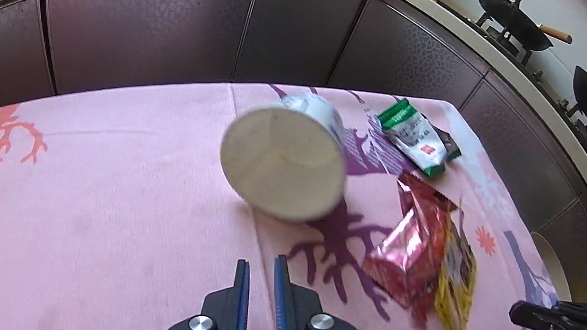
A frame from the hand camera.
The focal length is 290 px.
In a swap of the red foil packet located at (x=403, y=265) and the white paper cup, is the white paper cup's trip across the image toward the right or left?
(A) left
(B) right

B

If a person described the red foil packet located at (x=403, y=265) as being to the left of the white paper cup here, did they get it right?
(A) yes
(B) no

B

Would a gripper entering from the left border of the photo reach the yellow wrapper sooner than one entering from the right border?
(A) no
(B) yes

A

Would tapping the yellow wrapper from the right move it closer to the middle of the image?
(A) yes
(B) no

A

